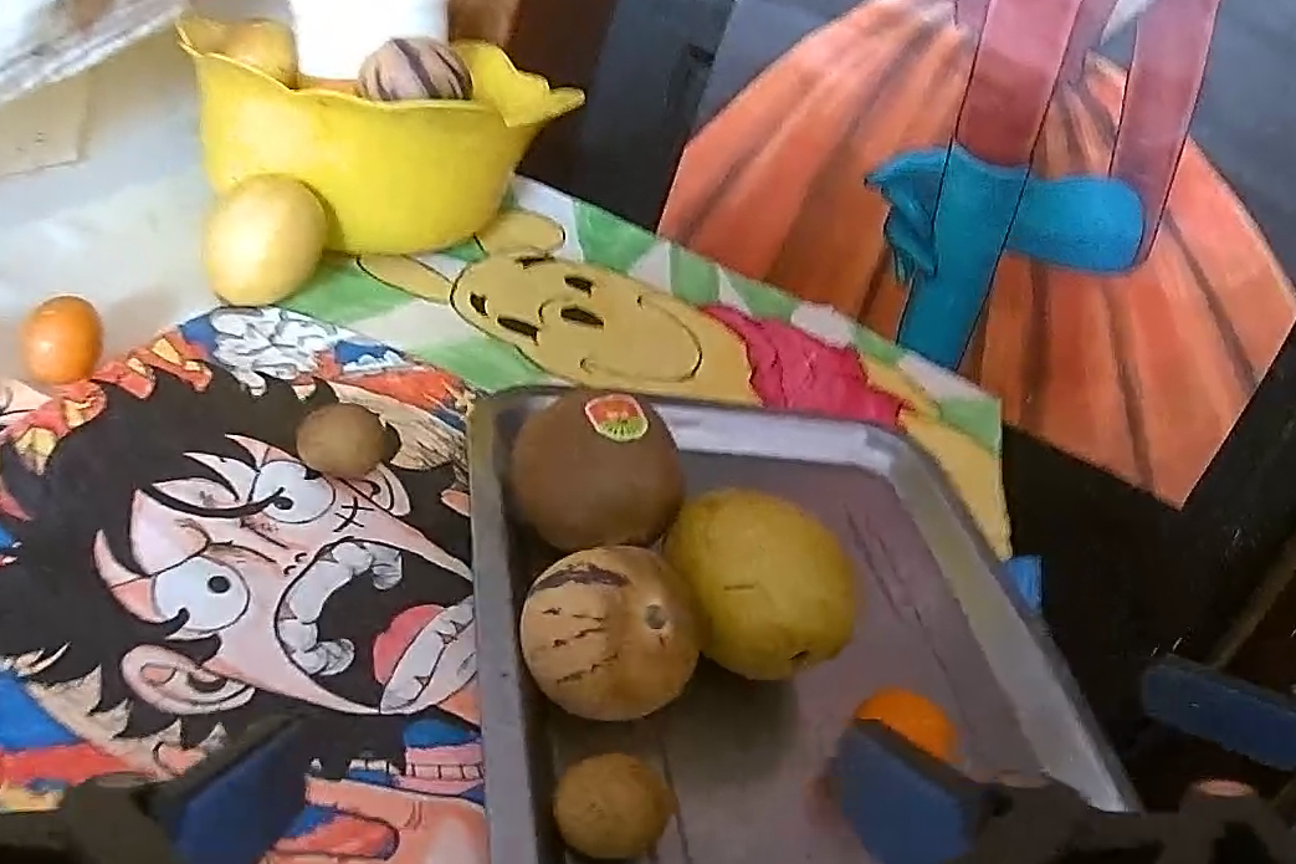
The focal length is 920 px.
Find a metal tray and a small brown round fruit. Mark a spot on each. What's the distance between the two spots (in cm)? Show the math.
Metal tray: at (759, 836), depth ≈ 23.3 cm
Small brown round fruit: at (614, 807), depth ≈ 21.1 cm
Offset in the image plane ≈ 4.4 cm
Depth offset = 23.3 - 21.1 = 2.2 cm
Total distance = sqrt(offset in the image plane^2 + depth offset^2) = sqrt(4.4^2 + 2.2^2) = 4.9 cm
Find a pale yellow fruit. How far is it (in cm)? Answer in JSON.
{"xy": [269, 229], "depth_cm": 37.1}
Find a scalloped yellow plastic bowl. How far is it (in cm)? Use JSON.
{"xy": [414, 179], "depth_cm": 41.4}
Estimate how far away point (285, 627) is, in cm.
25.2
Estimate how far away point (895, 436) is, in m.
0.395
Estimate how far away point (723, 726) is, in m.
0.263
